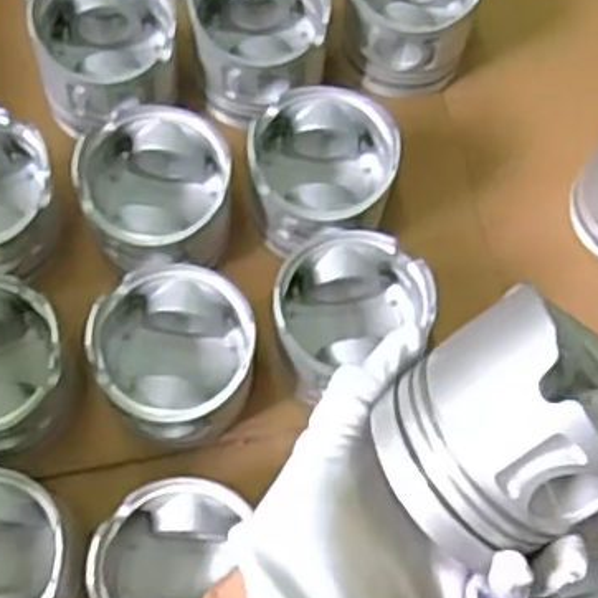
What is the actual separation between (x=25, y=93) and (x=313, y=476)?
0.422 meters

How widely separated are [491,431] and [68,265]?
364mm

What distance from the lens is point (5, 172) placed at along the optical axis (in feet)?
2.089

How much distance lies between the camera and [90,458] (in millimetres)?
617

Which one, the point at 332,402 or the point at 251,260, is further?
the point at 251,260

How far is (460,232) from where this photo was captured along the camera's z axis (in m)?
0.684

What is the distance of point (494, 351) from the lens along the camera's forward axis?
1.270ft

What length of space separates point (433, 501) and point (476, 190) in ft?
1.115

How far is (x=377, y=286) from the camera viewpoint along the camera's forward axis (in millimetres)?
620

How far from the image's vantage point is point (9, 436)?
56.9 centimetres

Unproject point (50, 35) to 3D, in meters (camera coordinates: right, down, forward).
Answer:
(-0.169, -0.179, 0.663)

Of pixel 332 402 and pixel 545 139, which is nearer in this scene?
pixel 332 402

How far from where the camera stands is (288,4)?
0.684m

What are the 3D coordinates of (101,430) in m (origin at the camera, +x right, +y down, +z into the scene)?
(-0.124, 0.082, 0.624)

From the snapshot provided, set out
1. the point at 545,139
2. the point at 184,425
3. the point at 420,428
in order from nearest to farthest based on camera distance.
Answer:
the point at 420,428 → the point at 184,425 → the point at 545,139

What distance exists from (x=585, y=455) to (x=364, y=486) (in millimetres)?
95

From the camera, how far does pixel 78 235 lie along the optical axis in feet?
2.160

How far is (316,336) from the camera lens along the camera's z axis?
619 mm

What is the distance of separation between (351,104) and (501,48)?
197mm

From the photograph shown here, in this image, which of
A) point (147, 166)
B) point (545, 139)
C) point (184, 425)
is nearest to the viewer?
point (184, 425)

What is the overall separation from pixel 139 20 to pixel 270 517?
0.408m

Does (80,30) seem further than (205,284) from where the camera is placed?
Yes

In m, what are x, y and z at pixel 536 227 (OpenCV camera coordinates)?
(0.167, -0.051, 0.685)
